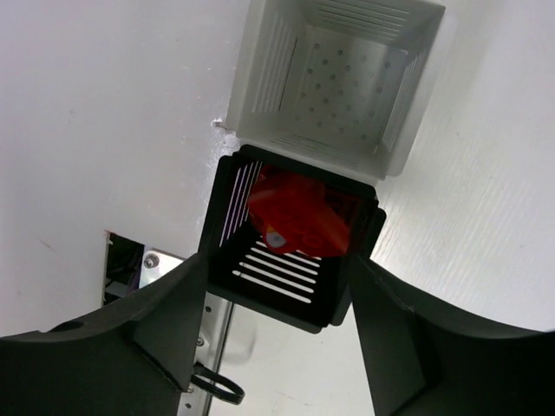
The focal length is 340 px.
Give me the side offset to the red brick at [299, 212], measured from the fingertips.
It's 1.2 cm to the right.
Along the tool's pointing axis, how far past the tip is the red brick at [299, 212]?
Something like 4.8 cm.
